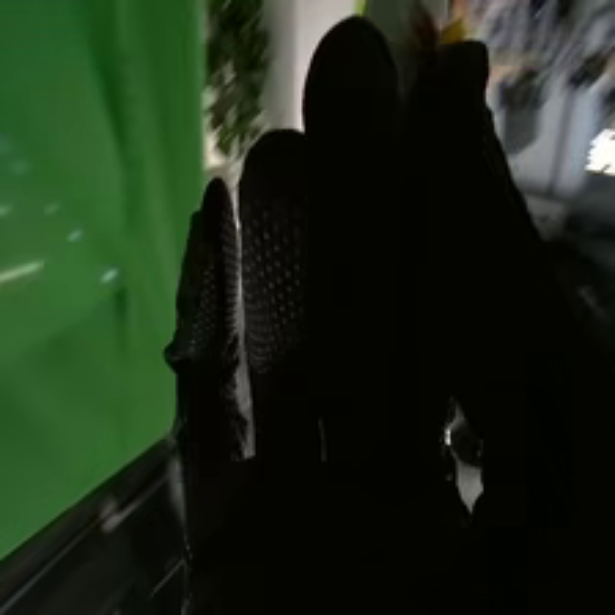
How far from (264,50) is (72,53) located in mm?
1879

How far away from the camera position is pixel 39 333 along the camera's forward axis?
103.2 cm

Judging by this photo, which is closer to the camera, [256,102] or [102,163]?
[102,163]

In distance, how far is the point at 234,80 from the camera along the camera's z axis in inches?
100.52

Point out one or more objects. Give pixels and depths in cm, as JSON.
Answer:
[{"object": "green cloth", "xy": [83, 344], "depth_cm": 111.0}]

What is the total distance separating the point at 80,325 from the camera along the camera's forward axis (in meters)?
1.095

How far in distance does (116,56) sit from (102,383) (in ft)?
2.194

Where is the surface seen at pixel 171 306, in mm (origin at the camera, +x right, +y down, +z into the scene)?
(-582, 2, 1297)

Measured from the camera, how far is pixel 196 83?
125.9cm

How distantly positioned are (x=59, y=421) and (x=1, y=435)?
143mm

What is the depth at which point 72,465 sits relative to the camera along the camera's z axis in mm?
1144

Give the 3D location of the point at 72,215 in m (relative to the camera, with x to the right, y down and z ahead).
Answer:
(-0.799, -0.170, 1.033)

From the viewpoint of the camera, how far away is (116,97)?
42.28 inches

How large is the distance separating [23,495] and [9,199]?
58.5 centimetres

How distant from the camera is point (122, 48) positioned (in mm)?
1066

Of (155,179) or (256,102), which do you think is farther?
(256,102)

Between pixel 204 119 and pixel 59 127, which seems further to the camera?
pixel 204 119

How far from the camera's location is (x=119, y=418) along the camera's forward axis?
48.30 inches
